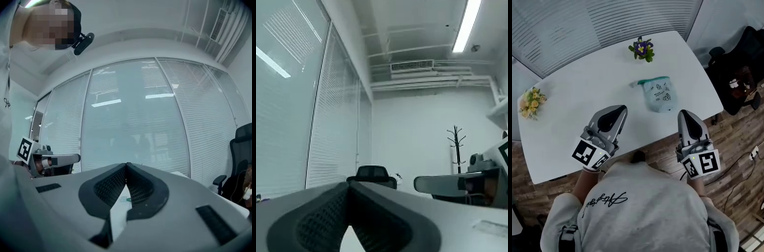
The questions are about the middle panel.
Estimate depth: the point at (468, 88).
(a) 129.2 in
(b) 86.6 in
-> a
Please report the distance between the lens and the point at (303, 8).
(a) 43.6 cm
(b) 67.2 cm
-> b
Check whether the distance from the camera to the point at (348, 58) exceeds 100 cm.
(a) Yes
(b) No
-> a
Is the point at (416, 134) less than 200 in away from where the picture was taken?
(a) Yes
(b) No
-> a
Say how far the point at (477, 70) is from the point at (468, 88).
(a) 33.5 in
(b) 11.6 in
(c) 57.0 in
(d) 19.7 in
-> d
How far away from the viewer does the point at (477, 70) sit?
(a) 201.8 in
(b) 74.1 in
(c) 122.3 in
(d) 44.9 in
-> c
